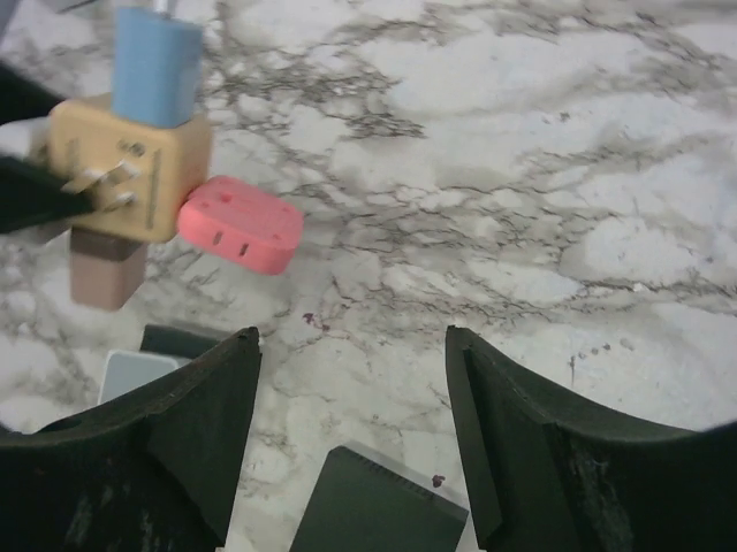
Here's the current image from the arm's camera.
If x were measured rightward from the left edge, which of the pale pink plug and the image centre would have the higher x, the centre or the object?
The centre

To line up the gripper with the pale pink plug, which way, right or left, should the gripper be moved in the camera's view?
Left

After spinning the image half a turn, is the tan cube socket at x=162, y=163 on the left-hand side?
No

